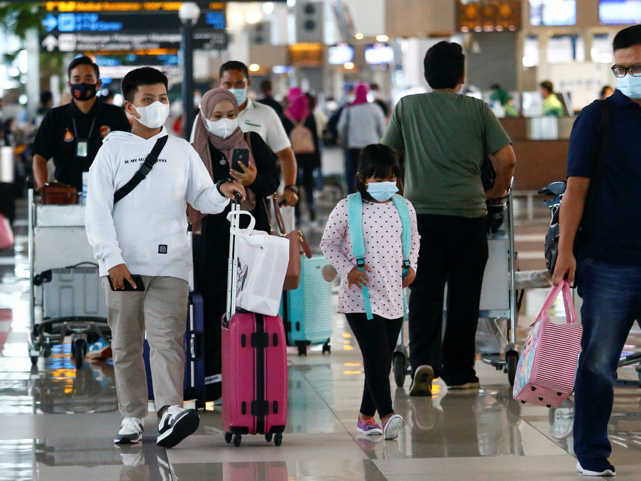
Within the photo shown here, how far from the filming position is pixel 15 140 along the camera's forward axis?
165 ft

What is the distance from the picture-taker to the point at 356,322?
11.9 meters

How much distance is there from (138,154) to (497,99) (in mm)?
41713

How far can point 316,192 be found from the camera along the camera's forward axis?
177 feet

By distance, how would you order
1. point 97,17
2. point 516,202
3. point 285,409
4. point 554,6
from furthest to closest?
point 554,6
point 516,202
point 97,17
point 285,409

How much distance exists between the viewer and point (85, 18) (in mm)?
37403

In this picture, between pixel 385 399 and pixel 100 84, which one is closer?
pixel 385 399

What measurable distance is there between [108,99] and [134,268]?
1232 inches

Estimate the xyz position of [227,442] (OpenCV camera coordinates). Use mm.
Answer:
(-438, 949, 11833)

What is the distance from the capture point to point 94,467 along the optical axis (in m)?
10.9

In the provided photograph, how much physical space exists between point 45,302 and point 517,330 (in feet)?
14.7

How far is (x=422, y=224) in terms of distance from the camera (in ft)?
45.1

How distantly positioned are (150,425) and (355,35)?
5967 centimetres

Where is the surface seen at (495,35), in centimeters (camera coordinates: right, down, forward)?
(430, -504, 6184)

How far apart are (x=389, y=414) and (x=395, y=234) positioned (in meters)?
0.86

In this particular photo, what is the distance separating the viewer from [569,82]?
204 feet

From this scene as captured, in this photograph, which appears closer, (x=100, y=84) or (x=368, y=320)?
(x=368, y=320)

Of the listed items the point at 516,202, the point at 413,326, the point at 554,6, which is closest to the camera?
the point at 413,326

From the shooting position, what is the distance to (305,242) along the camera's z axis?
12.5 meters

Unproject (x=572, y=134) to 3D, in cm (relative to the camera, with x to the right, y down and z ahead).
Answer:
(101, -42, 1004)

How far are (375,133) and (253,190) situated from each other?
24265mm

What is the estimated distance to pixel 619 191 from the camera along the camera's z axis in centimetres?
990

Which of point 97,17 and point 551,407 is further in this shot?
point 97,17
